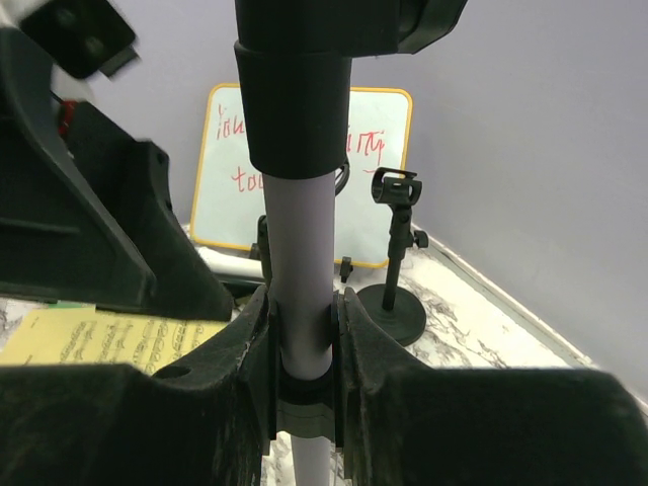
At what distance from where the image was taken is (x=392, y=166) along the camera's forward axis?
609 millimetres

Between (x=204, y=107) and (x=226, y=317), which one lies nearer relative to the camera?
(x=226, y=317)

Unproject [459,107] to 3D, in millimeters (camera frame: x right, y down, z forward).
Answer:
(196, -205, 587)

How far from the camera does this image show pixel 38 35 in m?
0.189

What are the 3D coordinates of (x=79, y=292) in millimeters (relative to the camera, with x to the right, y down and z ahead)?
(-80, 15, 127)

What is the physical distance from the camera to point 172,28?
0.619m

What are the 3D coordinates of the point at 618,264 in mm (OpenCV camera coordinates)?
(338, 22, 455)

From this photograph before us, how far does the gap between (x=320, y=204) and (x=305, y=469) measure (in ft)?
0.376

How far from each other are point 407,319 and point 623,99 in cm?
34.8

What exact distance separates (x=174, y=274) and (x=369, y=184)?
0.459 m

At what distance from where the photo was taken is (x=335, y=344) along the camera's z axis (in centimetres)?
12.5

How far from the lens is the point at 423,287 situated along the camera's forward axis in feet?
2.059

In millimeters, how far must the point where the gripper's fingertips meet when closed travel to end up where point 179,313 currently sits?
75

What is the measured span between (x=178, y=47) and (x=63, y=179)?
60.2cm

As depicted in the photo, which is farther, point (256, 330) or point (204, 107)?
point (204, 107)

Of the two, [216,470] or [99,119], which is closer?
[216,470]

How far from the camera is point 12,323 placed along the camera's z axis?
562 millimetres

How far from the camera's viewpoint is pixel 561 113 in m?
0.454

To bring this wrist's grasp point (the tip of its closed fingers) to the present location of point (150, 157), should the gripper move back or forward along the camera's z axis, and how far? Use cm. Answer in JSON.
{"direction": "forward", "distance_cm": 7.4}

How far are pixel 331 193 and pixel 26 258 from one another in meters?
0.108

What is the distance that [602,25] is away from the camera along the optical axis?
0.390 m

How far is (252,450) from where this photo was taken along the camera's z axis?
0.091m

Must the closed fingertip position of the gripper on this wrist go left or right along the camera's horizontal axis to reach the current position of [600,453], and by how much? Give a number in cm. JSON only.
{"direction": "right", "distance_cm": 2.7}

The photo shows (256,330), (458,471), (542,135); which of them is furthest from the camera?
(542,135)

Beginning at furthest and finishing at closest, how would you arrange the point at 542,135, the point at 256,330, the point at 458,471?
the point at 542,135, the point at 256,330, the point at 458,471

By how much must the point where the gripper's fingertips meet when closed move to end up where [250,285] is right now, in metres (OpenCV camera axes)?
(-0.106, 0.038, 0.432)

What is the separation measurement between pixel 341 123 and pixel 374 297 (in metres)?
0.508
